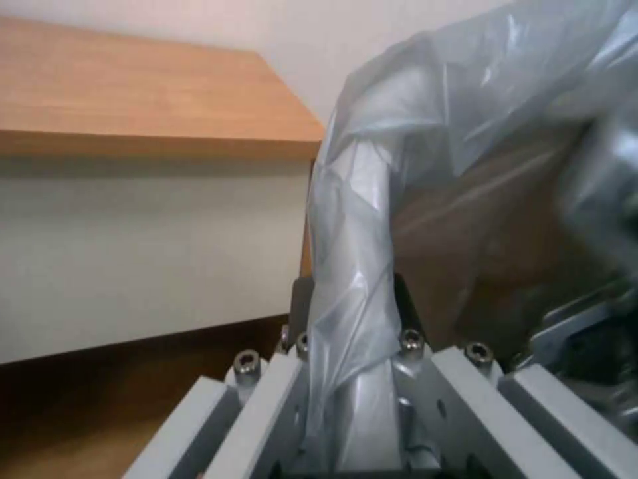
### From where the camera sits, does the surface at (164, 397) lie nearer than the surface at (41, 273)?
No

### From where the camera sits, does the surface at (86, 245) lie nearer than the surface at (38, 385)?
Yes

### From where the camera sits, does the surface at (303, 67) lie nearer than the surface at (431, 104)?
No

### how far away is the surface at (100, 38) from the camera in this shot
0.421m

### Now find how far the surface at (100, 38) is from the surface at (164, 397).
0.399m

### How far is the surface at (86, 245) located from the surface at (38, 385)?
0.350m

